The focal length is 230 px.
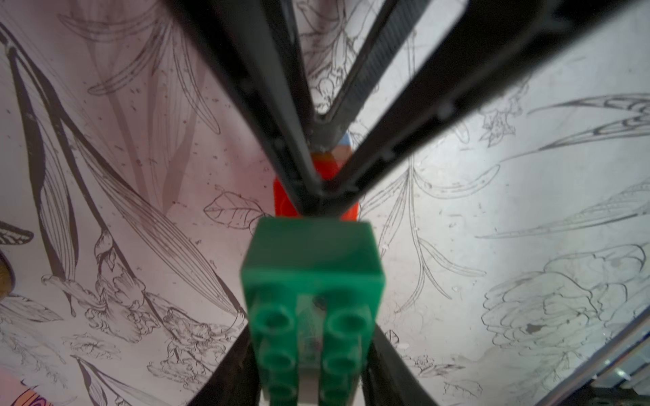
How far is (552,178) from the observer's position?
0.136 m

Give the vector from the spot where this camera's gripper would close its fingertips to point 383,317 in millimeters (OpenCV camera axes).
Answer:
(63, 52, 116)

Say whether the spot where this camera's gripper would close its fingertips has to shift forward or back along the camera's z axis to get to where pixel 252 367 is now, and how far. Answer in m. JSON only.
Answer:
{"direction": "back", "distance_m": 0.023}

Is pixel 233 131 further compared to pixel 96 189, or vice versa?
pixel 96 189

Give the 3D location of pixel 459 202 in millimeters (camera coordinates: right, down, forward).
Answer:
(93, 2, 147)

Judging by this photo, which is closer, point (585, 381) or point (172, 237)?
point (172, 237)

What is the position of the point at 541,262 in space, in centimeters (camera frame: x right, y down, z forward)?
(16.8, 4.3, 16.9)

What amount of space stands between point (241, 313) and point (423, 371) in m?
0.212

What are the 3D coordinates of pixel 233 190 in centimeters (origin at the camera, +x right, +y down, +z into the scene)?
(-5.4, -0.6, 15.1)

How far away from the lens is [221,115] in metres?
0.127

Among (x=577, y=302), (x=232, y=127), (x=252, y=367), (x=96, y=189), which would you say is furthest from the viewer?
(x=577, y=302)

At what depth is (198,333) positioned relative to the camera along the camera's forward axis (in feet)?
0.783

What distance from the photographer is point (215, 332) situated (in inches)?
9.26

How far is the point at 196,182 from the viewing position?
14.9 centimetres

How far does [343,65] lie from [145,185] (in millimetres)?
143

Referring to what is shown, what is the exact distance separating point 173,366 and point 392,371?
0.325 meters

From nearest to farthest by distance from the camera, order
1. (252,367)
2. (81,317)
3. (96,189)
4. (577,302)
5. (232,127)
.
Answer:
(252,367) → (232,127) → (96,189) → (577,302) → (81,317)

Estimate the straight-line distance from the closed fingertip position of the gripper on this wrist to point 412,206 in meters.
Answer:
0.096

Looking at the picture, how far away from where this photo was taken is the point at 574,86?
11.2 cm

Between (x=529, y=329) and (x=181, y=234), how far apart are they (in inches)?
12.30

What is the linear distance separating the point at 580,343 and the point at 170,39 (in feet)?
1.287

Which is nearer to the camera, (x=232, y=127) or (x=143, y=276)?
(x=232, y=127)

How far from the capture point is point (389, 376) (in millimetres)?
63

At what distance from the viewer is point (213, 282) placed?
0.197 m

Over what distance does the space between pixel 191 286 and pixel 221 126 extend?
14.3cm

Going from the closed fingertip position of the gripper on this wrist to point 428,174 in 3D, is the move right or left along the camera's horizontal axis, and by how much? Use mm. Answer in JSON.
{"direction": "right", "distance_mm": 69}

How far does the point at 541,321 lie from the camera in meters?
0.202
